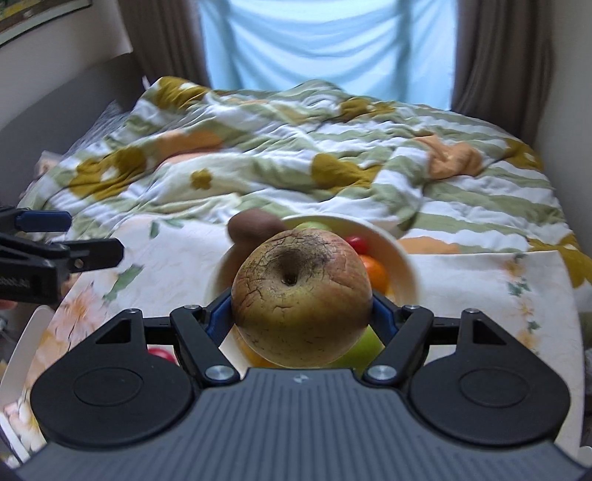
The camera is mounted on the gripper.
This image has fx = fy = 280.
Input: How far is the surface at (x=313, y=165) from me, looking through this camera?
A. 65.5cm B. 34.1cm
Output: A
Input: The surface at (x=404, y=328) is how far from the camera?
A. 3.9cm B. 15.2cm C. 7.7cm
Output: C
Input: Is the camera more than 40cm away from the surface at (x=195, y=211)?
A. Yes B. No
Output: A
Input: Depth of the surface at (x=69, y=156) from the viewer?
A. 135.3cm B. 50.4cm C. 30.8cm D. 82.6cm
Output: D
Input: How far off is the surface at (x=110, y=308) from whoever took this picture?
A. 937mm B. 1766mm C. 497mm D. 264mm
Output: D
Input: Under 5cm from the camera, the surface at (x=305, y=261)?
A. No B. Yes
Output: A
